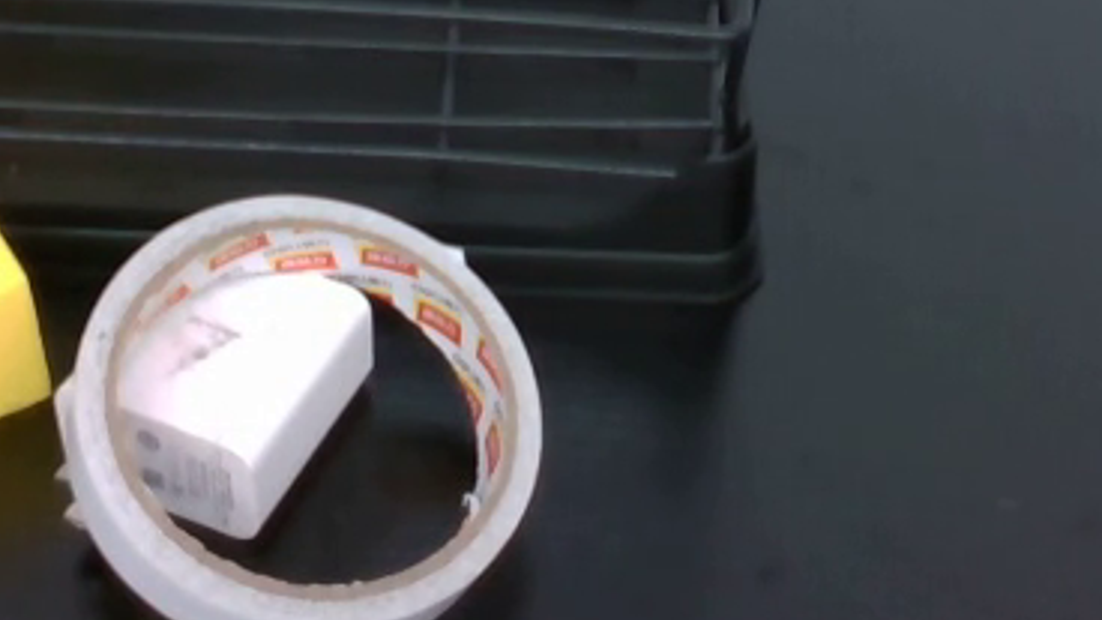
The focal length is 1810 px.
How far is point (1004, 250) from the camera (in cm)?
46.3
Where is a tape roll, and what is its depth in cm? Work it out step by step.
Pixel: (247, 612)
Edges: (81, 339), (518, 519)
Size in pixels = √((518 - 81)² + (519 - 339)²) = 473 px
True size ≈ 9.5 cm
Depth = focal length × true size / size in pixels = 1810 × 9.5 / 473 = 36.4 cm
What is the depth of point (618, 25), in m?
0.48
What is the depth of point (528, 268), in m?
0.43
